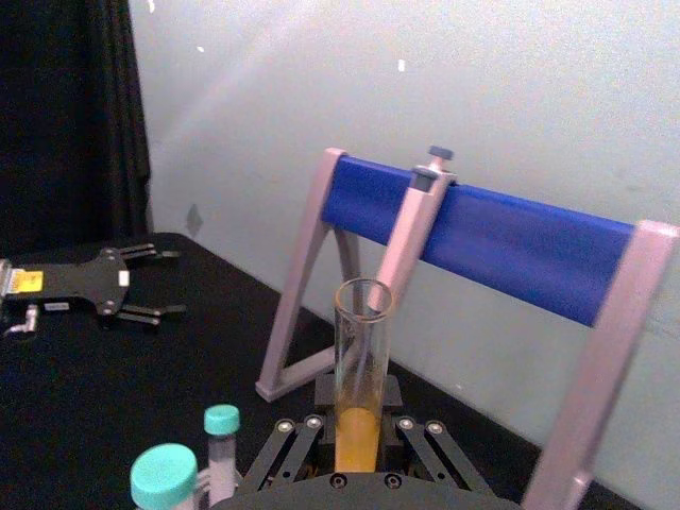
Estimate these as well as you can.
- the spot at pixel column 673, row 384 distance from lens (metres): 0.345
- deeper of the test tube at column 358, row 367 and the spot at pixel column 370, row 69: spot at pixel column 370, row 69
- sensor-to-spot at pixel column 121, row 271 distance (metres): 0.411
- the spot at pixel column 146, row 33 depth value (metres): 0.836
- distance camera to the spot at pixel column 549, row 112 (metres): 0.367
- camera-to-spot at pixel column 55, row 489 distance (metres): 0.346
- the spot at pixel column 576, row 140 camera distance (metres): 0.357
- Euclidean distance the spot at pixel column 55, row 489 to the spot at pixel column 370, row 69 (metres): 0.515
